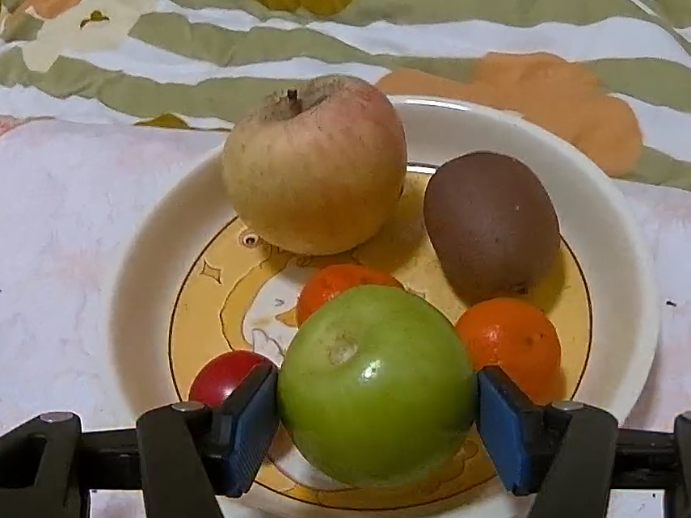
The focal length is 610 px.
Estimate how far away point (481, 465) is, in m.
0.181
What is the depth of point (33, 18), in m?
0.943
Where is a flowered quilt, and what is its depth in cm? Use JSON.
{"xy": [635, 27], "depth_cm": 64.3}
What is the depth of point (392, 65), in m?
0.692
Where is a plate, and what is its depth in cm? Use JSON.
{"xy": [200, 290], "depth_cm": 24.5}
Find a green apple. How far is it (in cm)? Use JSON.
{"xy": [374, 378], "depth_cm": 12.3}
